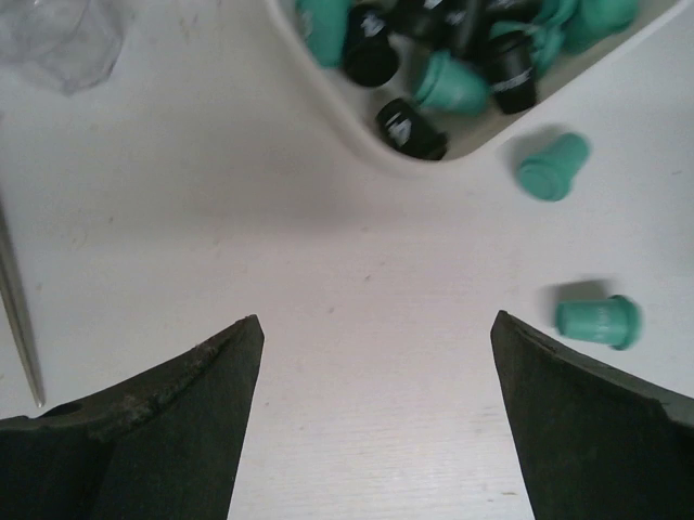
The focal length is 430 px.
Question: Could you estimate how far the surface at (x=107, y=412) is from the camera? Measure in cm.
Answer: 6.9 centimeters.

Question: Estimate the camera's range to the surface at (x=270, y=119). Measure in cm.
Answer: 27.7 centimeters.

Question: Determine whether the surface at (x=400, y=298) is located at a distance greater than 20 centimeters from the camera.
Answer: Yes.

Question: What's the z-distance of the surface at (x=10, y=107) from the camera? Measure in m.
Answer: 0.262 meters.

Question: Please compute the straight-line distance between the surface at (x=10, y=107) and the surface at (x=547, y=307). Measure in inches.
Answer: 14.6 inches.

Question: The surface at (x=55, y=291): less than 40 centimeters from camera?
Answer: Yes.

